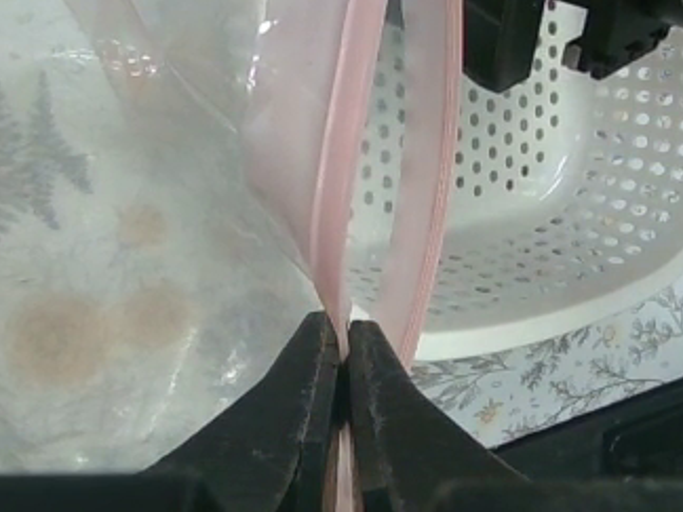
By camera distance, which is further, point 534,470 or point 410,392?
point 534,470

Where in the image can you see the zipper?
[361, 49]

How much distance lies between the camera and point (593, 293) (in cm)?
35.6

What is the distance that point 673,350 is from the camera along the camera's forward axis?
524 millimetres

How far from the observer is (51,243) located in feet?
1.065

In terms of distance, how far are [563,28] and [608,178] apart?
8.2 centimetres

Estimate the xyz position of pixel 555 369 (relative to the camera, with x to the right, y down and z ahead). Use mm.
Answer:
(123, 65, 474)

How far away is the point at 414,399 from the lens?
0.103 m

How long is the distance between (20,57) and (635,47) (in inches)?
8.90

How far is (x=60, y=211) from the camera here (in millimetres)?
324

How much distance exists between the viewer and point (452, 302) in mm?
347

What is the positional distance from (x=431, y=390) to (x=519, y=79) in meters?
0.194

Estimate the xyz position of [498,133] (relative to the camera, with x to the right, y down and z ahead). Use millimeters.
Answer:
(80, -62, 417)

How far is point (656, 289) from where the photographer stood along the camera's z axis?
36.6 cm

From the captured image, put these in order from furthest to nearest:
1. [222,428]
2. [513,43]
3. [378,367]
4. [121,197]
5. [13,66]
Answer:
[121,197]
[13,66]
[513,43]
[378,367]
[222,428]

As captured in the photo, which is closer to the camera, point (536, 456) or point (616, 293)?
point (616, 293)

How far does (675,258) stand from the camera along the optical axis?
36.7cm

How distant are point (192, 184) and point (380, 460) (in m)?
0.278
